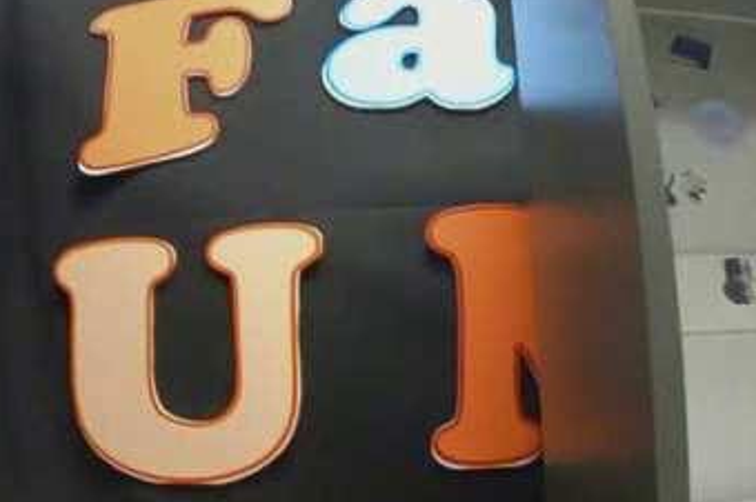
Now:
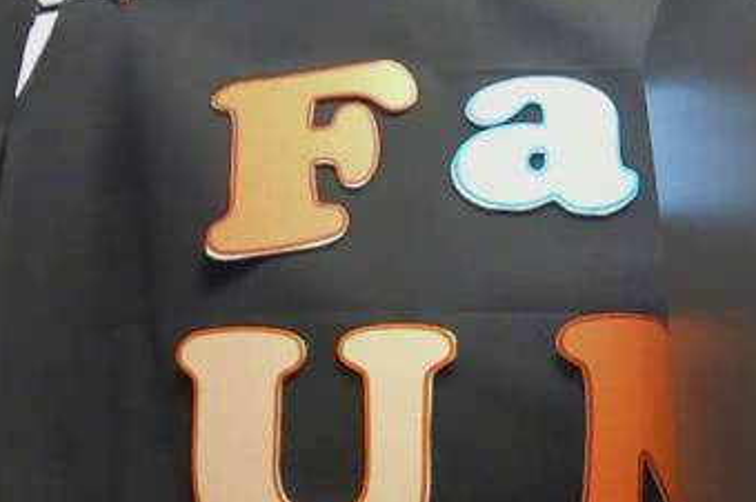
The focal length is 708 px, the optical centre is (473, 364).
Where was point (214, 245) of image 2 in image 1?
[87, 161]
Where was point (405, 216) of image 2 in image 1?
[276, 120]
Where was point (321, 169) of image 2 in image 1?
[193, 81]
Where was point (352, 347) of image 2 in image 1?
[219, 250]
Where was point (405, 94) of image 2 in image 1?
[280, 5]
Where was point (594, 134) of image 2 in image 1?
[471, 32]
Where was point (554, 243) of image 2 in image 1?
[425, 138]
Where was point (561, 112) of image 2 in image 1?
[437, 13]
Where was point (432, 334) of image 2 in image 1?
[298, 232]
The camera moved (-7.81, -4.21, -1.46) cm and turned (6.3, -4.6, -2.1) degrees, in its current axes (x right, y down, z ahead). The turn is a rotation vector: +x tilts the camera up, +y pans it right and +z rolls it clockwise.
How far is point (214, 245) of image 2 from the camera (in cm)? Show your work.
Match in image 1: (87, 161)
Lens distortion: too large to triangulate
Estimated depth: about 79.3 cm
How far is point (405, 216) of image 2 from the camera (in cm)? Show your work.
Match in image 1: (276, 120)
Lens distortion: too large to triangulate
Estimated depth: about 79.6 cm
